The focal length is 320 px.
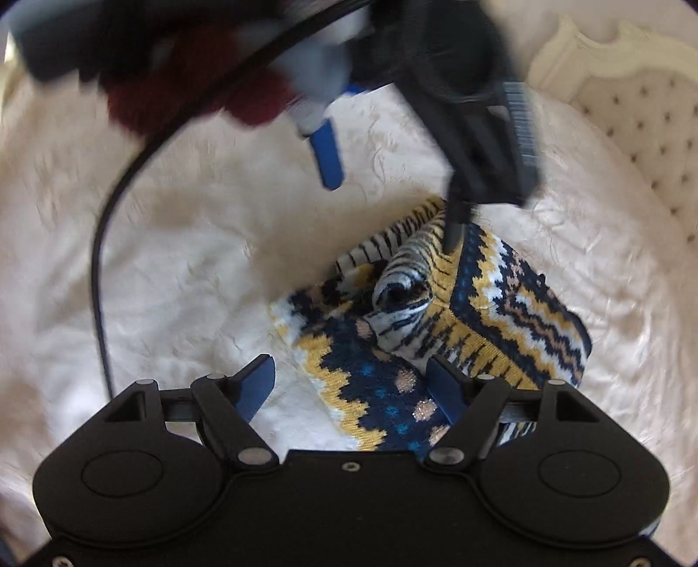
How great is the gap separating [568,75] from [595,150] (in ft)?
1.892

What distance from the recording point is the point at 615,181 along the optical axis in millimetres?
742

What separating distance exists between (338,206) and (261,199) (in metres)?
0.060

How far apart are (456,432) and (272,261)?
0.536 feet

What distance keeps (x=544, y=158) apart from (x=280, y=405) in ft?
2.053

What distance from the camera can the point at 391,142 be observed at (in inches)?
12.47

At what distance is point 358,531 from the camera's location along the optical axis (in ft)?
0.128

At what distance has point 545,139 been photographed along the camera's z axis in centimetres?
58.9

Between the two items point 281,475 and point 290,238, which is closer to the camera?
point 281,475

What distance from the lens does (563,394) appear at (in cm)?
7.7

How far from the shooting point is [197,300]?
0.171 metres

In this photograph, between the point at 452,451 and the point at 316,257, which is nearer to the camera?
the point at 452,451

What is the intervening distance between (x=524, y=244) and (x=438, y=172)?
4.83 inches

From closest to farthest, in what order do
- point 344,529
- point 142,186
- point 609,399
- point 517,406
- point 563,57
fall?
point 344,529 → point 517,406 → point 142,186 → point 609,399 → point 563,57

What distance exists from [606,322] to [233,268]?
1.347 ft

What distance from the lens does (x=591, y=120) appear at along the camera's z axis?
3.348ft

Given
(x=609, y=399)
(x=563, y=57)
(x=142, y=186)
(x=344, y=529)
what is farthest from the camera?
(x=563, y=57)

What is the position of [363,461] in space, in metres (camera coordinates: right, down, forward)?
(0.002, 0.033, 0.056)

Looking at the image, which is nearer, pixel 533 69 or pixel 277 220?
pixel 277 220

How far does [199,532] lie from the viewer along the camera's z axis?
0.117ft

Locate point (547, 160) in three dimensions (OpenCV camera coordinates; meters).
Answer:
(0.377, -0.255, 0.513)

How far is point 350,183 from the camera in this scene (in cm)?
26.3

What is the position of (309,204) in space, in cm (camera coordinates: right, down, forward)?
(-3.4, -6.6, 23.7)
